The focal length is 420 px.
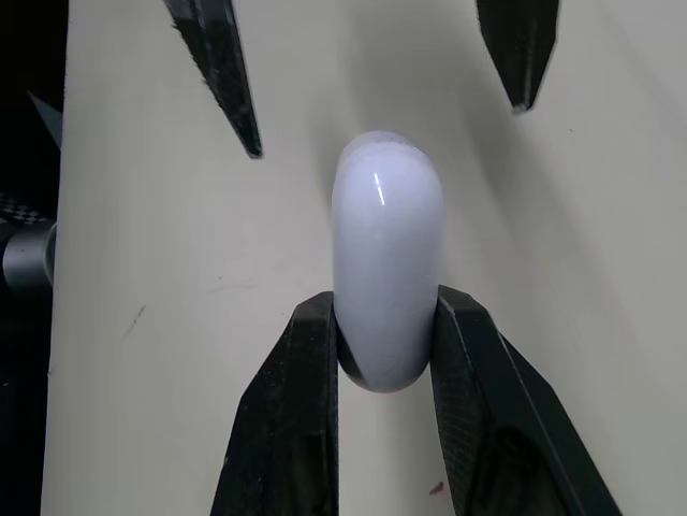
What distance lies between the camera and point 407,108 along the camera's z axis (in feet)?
0.722

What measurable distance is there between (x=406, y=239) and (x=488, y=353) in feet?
0.075

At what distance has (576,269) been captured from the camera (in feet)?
0.613

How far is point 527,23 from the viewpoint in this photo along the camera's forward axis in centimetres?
10.2

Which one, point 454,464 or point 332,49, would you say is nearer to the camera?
point 454,464

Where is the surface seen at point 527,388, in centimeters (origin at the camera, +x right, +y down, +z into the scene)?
(2.8, 2.0, 6.4)

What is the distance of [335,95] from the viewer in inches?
8.88

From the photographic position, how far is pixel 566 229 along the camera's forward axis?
0.193 metres

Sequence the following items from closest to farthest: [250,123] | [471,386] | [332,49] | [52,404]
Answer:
[471,386] → [250,123] → [52,404] → [332,49]

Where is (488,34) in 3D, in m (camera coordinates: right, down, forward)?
(0.041, -0.063, 0.117)

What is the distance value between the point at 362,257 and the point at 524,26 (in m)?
0.077

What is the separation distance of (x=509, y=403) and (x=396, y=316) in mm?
23

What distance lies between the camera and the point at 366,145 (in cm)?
7.6

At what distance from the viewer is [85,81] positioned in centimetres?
24.1

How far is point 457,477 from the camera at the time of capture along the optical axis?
6.9 cm

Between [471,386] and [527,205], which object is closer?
[471,386]

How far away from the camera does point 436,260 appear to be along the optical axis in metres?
0.077

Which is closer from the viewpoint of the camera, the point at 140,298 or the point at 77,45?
the point at 140,298

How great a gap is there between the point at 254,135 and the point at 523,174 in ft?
0.486

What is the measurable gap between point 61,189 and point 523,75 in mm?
223

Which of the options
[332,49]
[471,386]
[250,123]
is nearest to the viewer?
[471,386]

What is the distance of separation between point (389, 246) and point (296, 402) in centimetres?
2.9

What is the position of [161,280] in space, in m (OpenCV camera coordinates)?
(-0.085, 0.009, 0.194)
